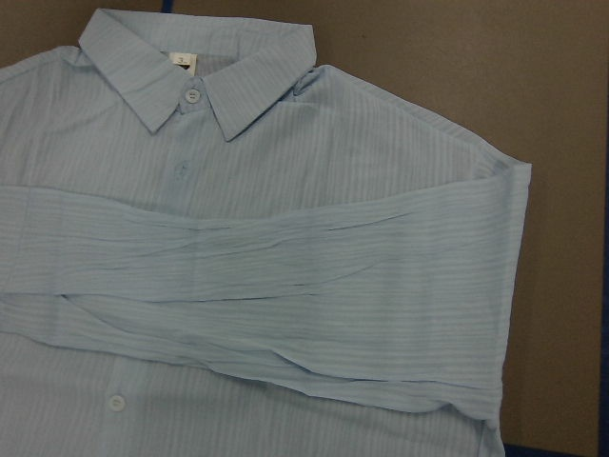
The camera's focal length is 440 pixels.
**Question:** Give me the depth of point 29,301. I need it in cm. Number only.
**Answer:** 34.9

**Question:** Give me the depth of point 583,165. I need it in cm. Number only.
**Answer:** 35.6

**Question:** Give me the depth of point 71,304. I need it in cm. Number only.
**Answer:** 34.7

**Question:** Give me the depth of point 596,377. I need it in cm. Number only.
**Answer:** 31.9

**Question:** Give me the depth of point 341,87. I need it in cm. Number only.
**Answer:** 37.7

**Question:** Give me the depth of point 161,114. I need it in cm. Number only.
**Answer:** 38.2

